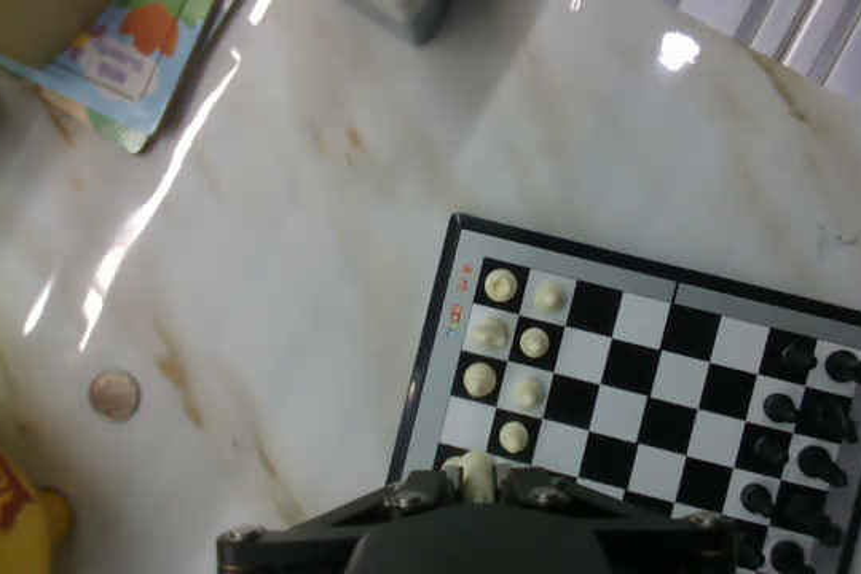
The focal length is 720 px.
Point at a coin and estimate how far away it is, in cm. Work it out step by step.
Position in the image: (114, 393)
Edges: (114, 370), (114, 421)
Size in the image = 421 - 370 = 51 px
Actual size ≈ 2.5 cm
Distance = focal length * actual size / size in the image = 720 * 2.5 / 51 = 35.3 cm
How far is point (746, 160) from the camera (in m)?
0.348
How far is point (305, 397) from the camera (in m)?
0.356
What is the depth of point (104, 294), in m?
0.357
